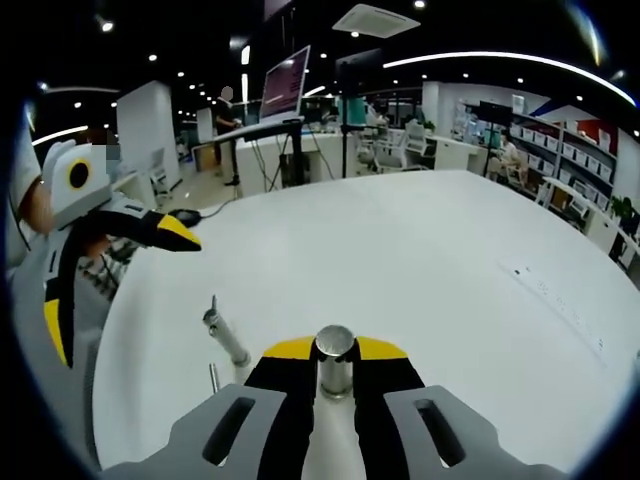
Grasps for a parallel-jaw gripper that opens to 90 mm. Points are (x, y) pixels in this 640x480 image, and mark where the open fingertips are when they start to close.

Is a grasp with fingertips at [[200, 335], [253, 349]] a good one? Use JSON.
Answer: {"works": true}

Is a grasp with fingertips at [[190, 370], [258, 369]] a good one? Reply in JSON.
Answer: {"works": false, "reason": "misses"}

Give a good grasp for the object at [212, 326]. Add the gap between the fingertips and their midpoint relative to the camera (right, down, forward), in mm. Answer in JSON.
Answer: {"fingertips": [[208, 340], [246, 338]], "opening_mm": 34, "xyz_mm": [-78, 72, 135]}

